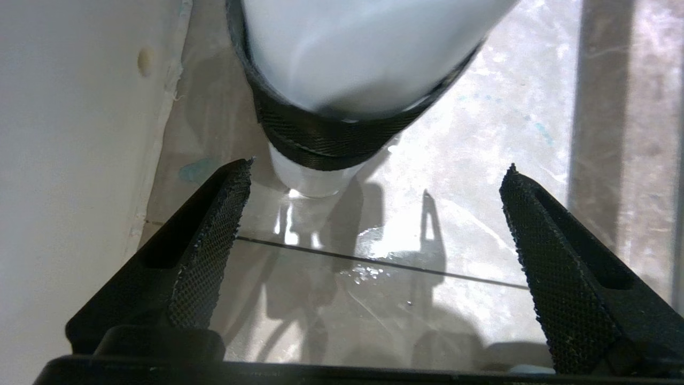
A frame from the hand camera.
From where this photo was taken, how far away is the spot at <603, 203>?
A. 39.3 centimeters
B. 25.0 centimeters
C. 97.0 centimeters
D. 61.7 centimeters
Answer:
B.
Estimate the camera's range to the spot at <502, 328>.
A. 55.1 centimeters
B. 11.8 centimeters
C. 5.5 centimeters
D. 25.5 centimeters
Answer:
D.
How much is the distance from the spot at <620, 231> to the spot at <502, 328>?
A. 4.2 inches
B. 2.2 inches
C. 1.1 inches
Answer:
A.
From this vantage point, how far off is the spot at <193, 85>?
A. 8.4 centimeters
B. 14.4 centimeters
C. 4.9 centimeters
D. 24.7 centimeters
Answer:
D.
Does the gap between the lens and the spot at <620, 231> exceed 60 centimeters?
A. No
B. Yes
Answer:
A.
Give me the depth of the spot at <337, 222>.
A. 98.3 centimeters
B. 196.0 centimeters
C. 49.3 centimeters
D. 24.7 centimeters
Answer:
D.
